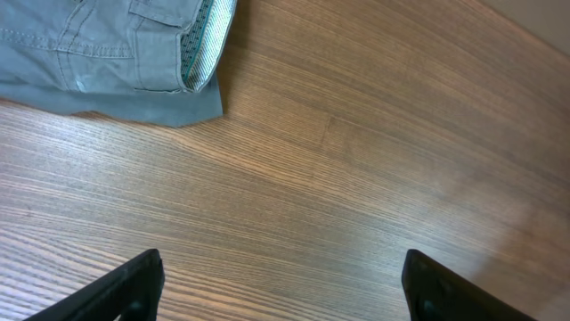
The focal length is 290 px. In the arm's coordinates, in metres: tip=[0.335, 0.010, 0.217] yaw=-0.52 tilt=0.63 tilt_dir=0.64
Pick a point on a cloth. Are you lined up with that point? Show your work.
Cloth: pixel (92, 52)
Where the gripper would land if lowered vertically: (224, 215)
Error right in the image ≈ -0.117 m
Error up in the image ≈ 0.136 m
Image right, in the arm's axes = (cos(yaw), sin(yaw)) = (cos(-0.52), sin(-0.52)) = (0.868, -0.497)
Image up, in the arm's axes = (-sin(yaw), cos(yaw)) = (0.497, 0.868)
Move = error right * image right + error up * image up = -0.117 * (0.868, -0.497) + 0.136 * (0.497, 0.868) = (-0.034, 0.176) m
New position = tip + move = (0.335, 0.010) + (-0.034, 0.176) = (0.301, 0.186) m
Length of the move = sqrt((-0.034)^2 + 0.176^2) = 0.179 m
Lined up (within 0.02 m)? 0.179 >= 0.02, so no
